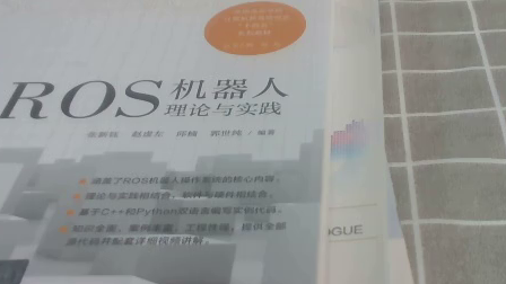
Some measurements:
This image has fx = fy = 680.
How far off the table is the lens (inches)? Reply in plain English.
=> The camera is at 8.4 inches.
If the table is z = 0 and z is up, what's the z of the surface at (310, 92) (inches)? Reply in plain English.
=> Its height is 1.5 inches.
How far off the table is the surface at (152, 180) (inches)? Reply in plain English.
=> Its height is 1.5 inches.
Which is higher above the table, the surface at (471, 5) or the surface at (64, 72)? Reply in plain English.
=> It's the surface at (64, 72).
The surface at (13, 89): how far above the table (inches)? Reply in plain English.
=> Its height is 1.5 inches.
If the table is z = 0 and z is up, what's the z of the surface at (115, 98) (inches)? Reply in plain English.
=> It's 1.5 inches up.
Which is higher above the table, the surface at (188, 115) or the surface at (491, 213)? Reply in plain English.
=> It's the surface at (188, 115).
